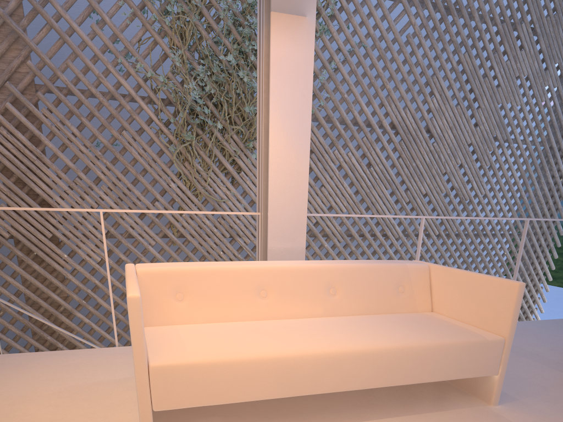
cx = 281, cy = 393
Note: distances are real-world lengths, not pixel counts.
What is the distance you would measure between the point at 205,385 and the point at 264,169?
1026 mm

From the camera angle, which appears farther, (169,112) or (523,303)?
(523,303)

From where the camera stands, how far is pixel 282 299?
4.40ft

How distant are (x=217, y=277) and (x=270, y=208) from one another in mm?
495

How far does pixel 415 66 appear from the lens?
10.9 feet

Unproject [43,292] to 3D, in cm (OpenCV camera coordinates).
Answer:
(-152, -64, 288)

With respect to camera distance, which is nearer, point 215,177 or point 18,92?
point 18,92

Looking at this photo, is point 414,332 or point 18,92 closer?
point 414,332

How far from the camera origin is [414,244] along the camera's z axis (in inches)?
153

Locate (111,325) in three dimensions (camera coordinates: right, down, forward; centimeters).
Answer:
(-114, -46, 304)

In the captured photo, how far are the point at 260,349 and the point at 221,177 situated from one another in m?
2.38

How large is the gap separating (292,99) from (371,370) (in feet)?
3.35

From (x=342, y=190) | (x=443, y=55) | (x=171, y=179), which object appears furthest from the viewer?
(x=443, y=55)

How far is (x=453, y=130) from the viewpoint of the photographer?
358cm

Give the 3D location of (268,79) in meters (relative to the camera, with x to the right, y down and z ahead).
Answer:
(-0.05, -1.06, 1.53)

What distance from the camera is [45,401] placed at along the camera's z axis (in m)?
1.25

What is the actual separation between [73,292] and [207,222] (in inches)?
38.9

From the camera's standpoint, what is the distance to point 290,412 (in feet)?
4.01

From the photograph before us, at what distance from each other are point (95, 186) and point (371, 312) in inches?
84.3

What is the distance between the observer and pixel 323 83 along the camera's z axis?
304 centimetres

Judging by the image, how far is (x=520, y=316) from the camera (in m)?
4.69

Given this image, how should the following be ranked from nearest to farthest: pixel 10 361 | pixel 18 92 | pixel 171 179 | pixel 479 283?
pixel 479 283 < pixel 10 361 < pixel 18 92 < pixel 171 179

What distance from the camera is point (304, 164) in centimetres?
160
